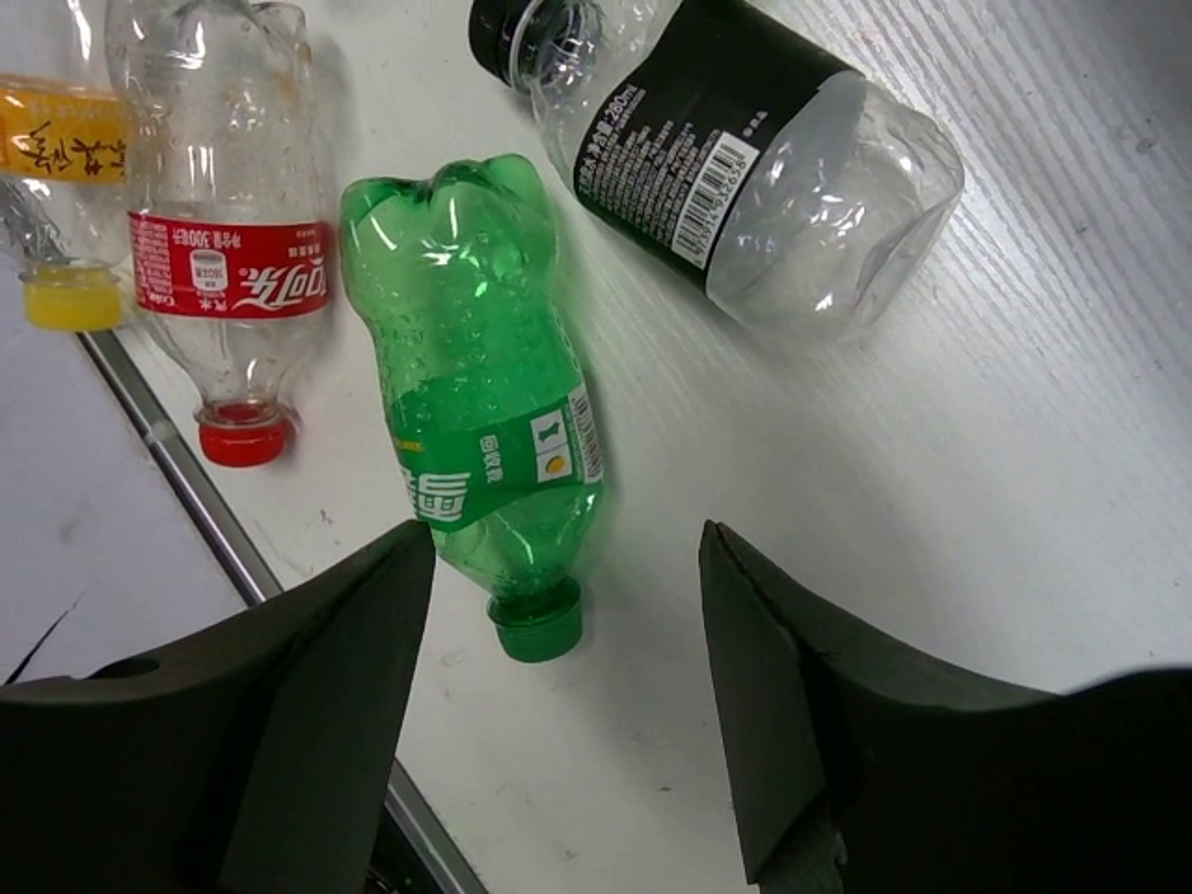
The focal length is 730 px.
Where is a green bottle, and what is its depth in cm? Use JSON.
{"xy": [449, 252], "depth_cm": 19.0}
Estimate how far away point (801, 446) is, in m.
0.227
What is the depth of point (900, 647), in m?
0.086
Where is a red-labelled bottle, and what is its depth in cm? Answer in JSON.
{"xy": [233, 241], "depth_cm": 23.1}
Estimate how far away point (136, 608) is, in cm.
35.0
